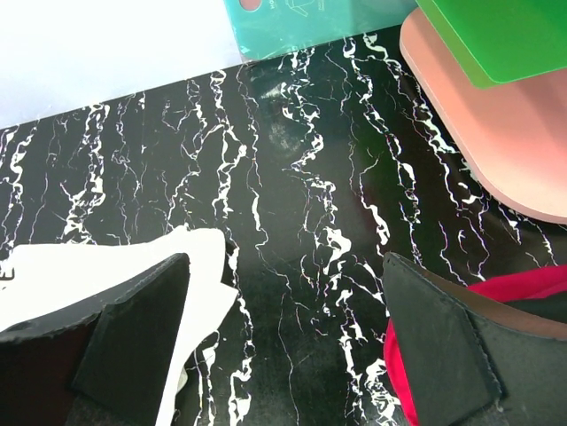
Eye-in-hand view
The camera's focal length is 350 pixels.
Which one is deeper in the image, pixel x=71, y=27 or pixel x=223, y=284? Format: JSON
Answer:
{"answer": "pixel x=71, y=27"}
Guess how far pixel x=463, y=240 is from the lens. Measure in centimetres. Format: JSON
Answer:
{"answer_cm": 38.0}
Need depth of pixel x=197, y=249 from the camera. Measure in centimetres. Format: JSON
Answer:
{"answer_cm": 40.8}
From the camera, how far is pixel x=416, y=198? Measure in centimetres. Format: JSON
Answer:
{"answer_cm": 41.3}
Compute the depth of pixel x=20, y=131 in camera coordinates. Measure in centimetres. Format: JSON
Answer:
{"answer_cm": 59.2}
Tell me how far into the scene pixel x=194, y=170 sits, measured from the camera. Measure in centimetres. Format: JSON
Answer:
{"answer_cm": 48.9}
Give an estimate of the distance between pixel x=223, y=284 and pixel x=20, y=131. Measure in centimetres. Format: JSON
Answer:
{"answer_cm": 49.5}
